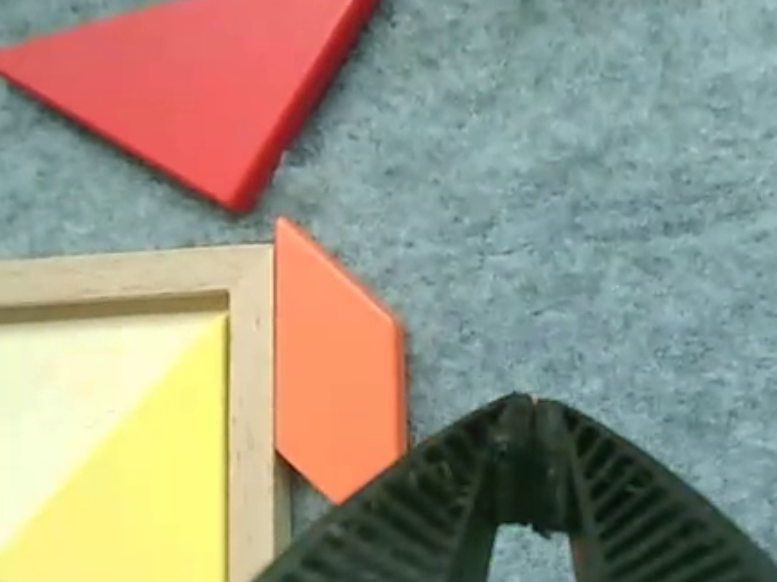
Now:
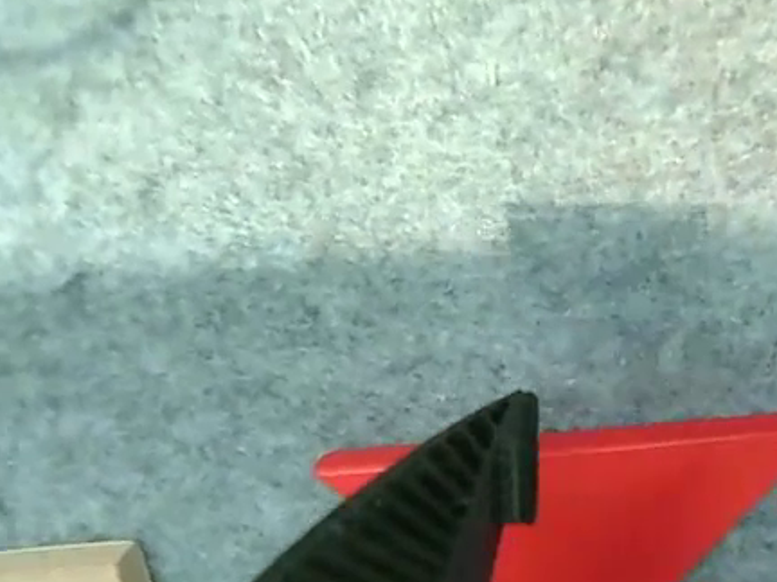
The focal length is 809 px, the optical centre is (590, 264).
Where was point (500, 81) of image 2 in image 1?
out of view
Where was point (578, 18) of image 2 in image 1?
out of view
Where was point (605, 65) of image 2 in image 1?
out of view
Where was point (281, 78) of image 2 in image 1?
out of view
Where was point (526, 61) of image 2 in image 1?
out of view
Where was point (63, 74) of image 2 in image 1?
out of view
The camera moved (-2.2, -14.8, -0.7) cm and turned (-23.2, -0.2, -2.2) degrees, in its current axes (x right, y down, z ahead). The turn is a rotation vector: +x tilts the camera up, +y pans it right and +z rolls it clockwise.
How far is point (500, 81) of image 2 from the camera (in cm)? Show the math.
Same point in image 1: out of view, so can't triangulate
Estimated depth ≈ 14.2 cm
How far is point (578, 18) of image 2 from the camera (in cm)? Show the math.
Same point in image 1: out of view, so can't triangulate
Estimated depth ≈ 13.9 cm
